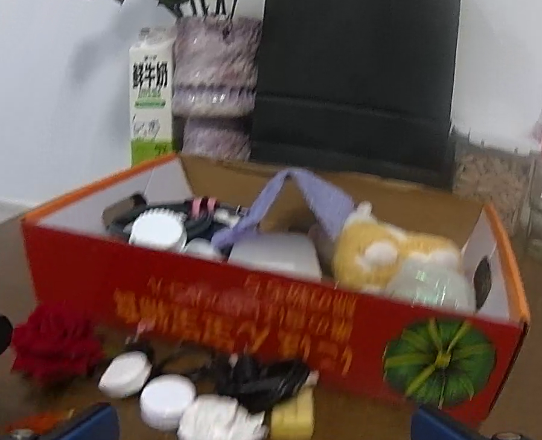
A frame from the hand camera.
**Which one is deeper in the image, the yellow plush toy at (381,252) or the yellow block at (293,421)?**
yellow plush toy

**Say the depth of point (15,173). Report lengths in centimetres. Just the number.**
100.4

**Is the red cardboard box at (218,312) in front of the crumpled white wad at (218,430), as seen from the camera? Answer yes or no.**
No

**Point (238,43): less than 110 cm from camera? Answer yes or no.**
Yes

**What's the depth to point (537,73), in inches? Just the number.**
20.9

